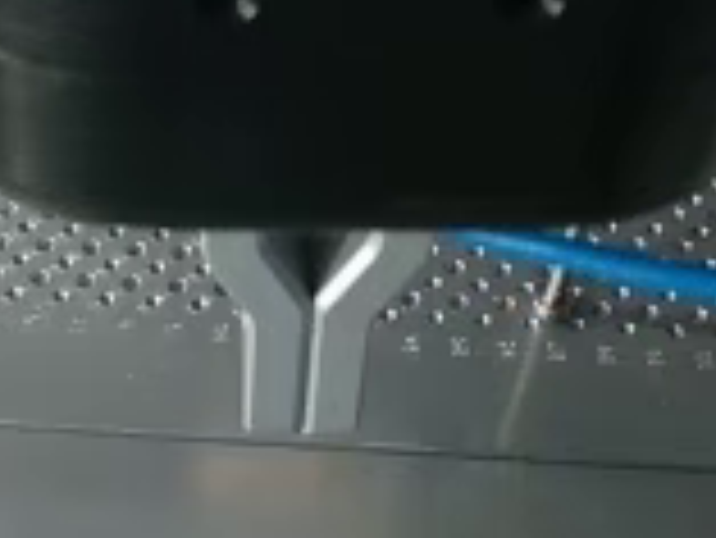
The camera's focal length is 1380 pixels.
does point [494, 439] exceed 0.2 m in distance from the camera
Yes
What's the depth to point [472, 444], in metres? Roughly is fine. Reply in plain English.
About 0.55 m from the camera.
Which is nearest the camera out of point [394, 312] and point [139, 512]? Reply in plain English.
I'd say point [139, 512].
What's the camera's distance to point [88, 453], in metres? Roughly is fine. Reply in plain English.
About 0.53 m.
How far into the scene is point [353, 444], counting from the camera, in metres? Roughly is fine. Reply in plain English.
0.54 m or so.
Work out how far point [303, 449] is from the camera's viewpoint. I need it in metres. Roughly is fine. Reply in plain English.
Around 0.54 m.
